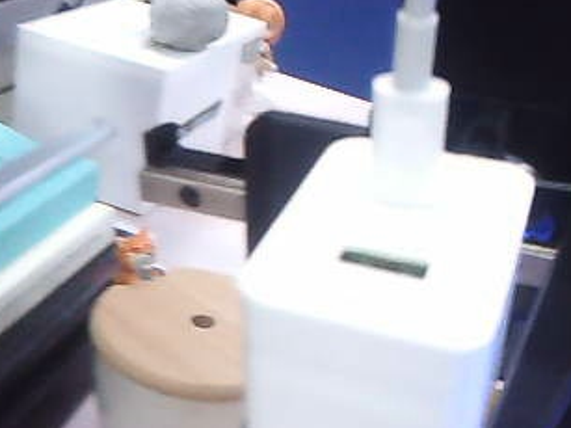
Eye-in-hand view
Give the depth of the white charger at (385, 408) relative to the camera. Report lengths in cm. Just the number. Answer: 10.2
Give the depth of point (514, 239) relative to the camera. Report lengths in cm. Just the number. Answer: 11.0
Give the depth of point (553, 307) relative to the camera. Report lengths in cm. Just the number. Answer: 15.2
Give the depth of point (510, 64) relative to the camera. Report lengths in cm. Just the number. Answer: 18.4
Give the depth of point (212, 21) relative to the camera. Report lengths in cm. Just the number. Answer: 70.0
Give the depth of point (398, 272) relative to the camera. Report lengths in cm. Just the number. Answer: 10.4
